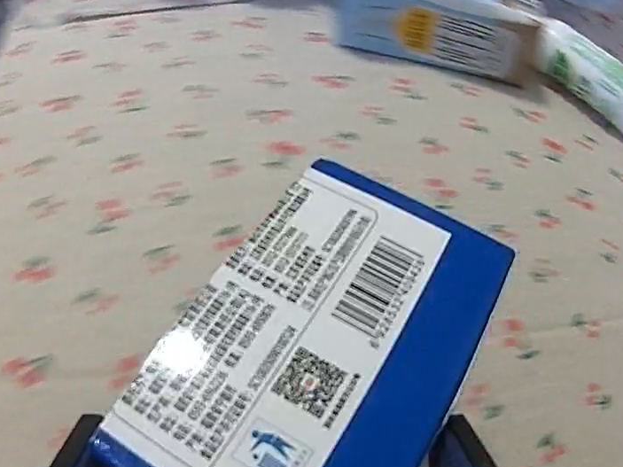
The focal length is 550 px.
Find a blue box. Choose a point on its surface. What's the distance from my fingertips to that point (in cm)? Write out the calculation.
Where the fingertips would meet: pixel (271, 429), depth: about 13.1 cm
Blue box: pixel (281, 418), depth: about 10.2 cm
Forward = object depth - fingertip depth = 10.2 - 13.1 = -2.9 cm
Right of the fingertips: about 0.2 cm
Down from the fingertips: about -1.0 cm
Total distance = sqrt(forward^2 + right^2 + down^2) = sqrt((-2.9)^2 + 0.2^2 + (-1.0)^2) = 3.1 cm
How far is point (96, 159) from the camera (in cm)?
24.9
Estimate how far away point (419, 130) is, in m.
0.267
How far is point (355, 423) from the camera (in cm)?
10.1
